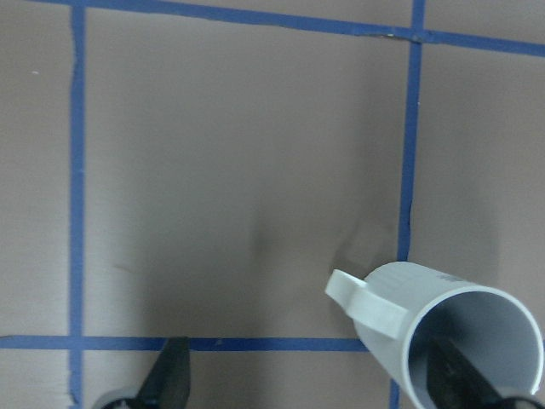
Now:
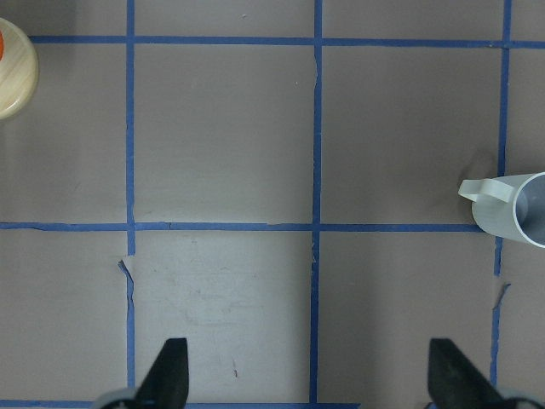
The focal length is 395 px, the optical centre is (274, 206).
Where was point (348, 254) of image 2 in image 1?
[133, 390]
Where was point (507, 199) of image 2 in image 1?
[395, 333]
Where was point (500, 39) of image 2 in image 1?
[407, 25]
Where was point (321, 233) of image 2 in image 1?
[82, 353]
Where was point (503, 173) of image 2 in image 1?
[407, 254]
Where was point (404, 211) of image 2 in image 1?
[237, 315]
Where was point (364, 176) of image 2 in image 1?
[166, 252]
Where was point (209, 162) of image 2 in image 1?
out of view
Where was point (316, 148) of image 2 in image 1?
[74, 199]
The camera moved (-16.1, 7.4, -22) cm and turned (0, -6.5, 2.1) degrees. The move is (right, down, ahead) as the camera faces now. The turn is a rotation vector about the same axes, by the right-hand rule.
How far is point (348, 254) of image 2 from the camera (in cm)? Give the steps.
Match in image 1: (133, 390)
Lens distortion: small
Corrected for the turn = (133, 390) rotated by (0, 6.5, -2.1) degrees = (188, 388)
Parallax in x = 188 - 348 = -160 px
Pixels from centre = 188 - 274 = -86 px
Depth = (focal length * move right - pixels from centre * move ahead) / parallax = (395 * (-16.1) - (-86) * (-22)) / (-160) = (-6359.5 - 1892) / (-160) = -8251.5 / (-160) = 51.6 cm
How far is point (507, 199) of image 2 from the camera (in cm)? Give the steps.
Match in image 1: (395, 333)
Lens distortion: small
Corrected for the turn = (395, 333) rotated by (0, 6.5, -2.1) degrees = (451, 333)
Parallax in y = 333 - 199 = 134 px
Pixels from centre = 333 - 206 = 127 px
Depth = (focal length * move down - pixels from centre * move ahead) / parallax = (395 * 7.4 - 127 * (-22)) / 134 = (2923 - (-2794)) / 134 = 5717 / 134 = 42.7 cm
